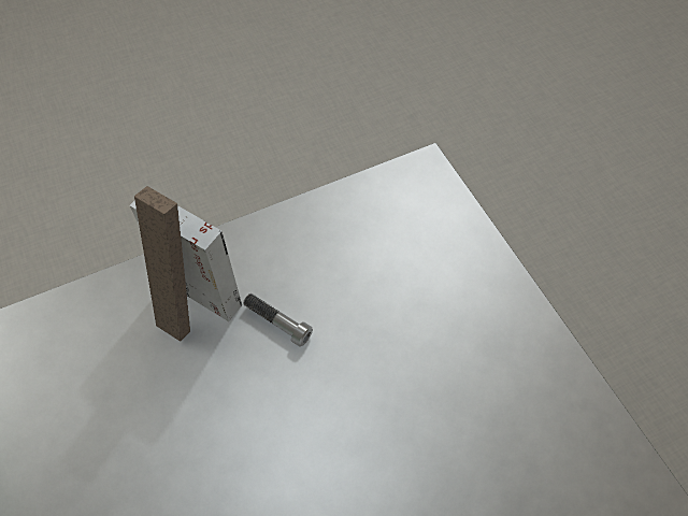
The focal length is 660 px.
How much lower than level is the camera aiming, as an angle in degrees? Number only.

59

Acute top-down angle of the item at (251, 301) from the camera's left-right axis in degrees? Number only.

34

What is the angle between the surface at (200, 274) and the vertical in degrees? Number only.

0

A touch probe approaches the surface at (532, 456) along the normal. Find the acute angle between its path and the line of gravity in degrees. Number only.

0

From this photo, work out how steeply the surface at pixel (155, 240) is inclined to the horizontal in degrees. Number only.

78

